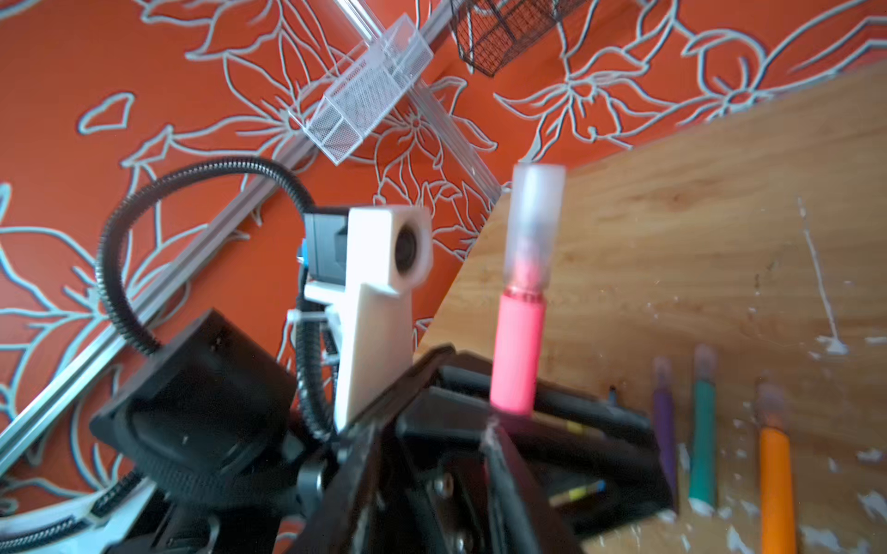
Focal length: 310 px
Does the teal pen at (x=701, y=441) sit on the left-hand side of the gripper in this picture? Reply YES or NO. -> NO
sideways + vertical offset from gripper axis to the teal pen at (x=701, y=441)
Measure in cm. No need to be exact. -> Right 22 cm and down 15 cm
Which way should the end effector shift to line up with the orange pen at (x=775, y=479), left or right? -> Right
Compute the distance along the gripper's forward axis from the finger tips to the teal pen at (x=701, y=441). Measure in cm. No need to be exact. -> 11 cm
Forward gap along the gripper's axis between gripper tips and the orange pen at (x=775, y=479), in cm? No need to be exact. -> 7 cm
